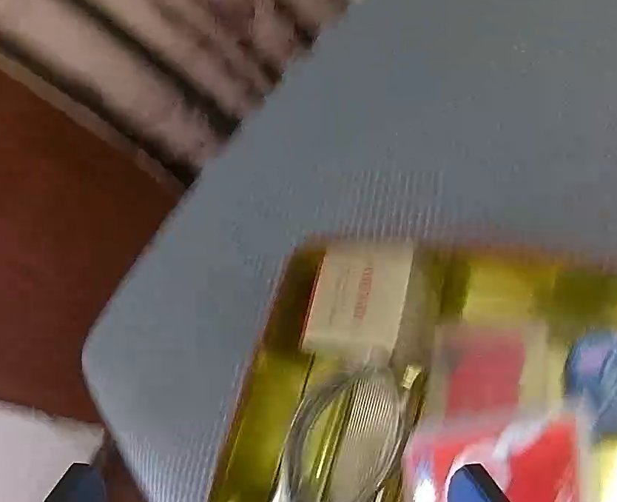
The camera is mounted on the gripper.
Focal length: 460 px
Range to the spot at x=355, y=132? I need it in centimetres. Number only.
29.6
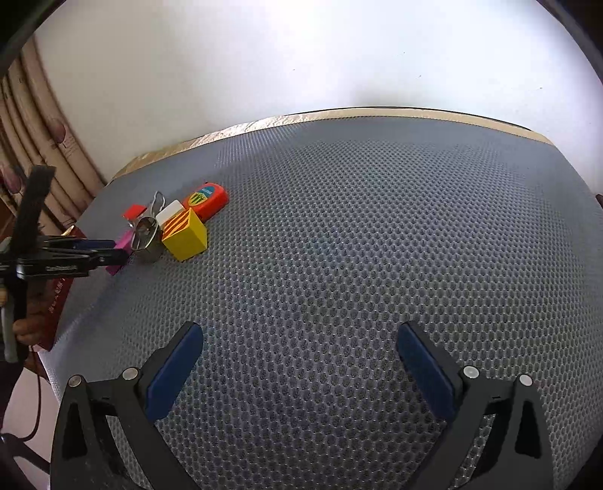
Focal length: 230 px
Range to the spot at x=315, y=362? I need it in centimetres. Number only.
11.0
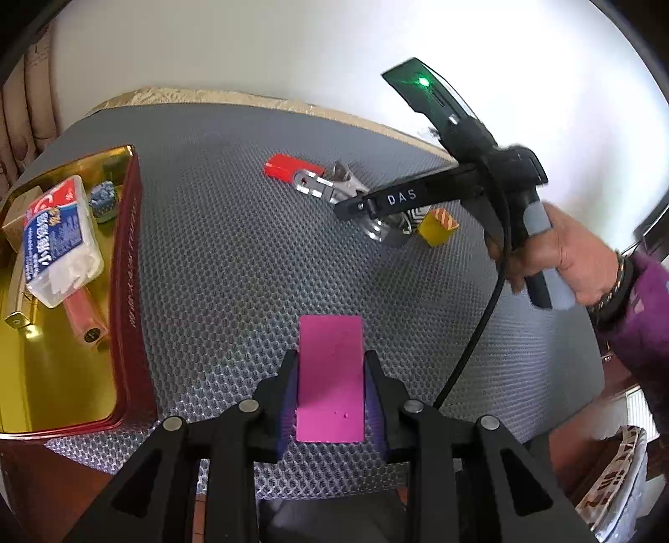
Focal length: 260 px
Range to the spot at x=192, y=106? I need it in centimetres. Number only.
31.2
